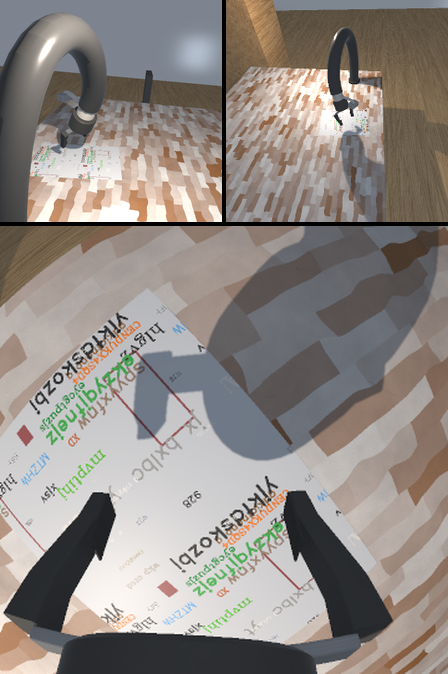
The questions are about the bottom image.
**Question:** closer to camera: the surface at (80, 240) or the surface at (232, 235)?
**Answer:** The surface at (232, 235) is closest.

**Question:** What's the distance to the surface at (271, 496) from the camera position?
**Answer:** It's about 7.9 in away.

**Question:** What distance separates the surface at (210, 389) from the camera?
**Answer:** That's 7.5 in.

